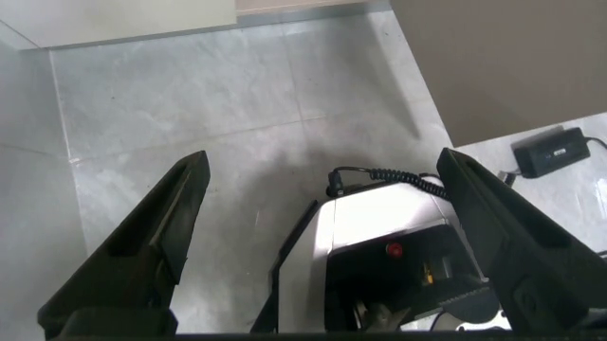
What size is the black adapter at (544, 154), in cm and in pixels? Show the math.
Physical size: about 21.2 cm
Edge pixels: (518, 164), (587, 140)
Apparent size = sqrt((587 - 518)^2 + (164 - 140)^2) = 73 px
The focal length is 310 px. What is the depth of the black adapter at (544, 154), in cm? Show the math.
Distance = focal length * physical size / apparent size = 310 * 21.2 / 73 = 90.0 cm
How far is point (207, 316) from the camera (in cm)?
76.7
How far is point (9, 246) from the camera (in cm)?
52.0
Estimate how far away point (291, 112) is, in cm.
82.2
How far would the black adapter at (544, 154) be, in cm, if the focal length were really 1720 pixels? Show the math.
Distance = focal length * physical size / apparent size = 1720 * 21.2 / 73 = 499.5 cm
